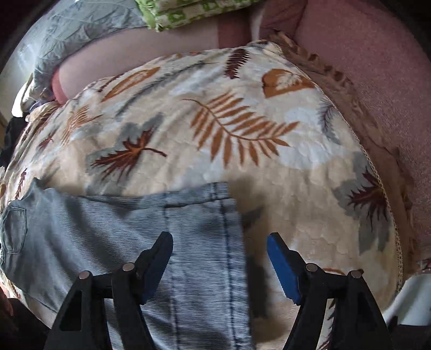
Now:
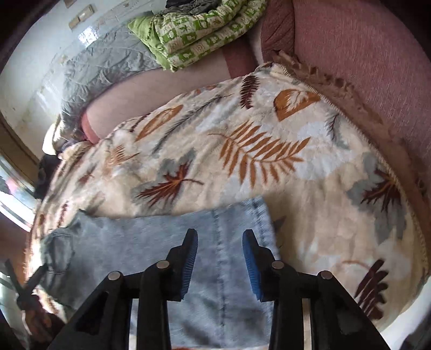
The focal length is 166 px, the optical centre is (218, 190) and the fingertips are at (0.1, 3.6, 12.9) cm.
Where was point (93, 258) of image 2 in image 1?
[44, 238]
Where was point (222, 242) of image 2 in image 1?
[180, 235]
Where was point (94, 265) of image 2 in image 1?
[46, 247]
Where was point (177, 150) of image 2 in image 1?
[143, 113]
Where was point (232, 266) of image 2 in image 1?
[189, 267]
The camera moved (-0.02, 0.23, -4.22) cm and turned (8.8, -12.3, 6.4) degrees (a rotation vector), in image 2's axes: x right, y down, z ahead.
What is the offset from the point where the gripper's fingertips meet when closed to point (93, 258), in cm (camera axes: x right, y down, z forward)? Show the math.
In image 1: (44, 238)
Lens distortion: too large to triangulate
Depth ~ 21.4 cm
Right of the camera ~ -22.4 cm
Down from the camera ~ 12.3 cm
From the fingertips = (right, down, depth) - fingertips = (-22.4, 12.3, 21.4) - (0.1, 3.6, 12.9) = (-22.5, 8.7, 8.5) cm
Between the fingers? no
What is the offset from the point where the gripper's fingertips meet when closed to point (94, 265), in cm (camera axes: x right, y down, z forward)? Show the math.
In image 1: (46, 247)
Lens distortion: too large to triangulate
Depth ~ 20.6 cm
Right of the camera ~ -21.6 cm
Down from the camera ~ 13.2 cm
From the fingertips = (right, down, depth) - fingertips = (-21.6, 13.2, 20.6) - (0.1, 3.6, 12.9) = (-21.7, 9.6, 7.7) cm
Between the fingers? no
